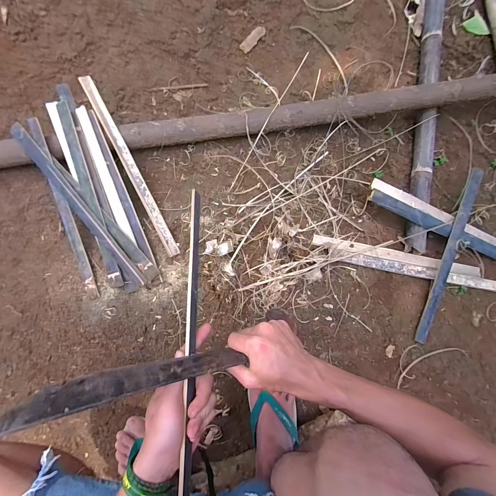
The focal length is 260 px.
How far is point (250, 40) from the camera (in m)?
0.713
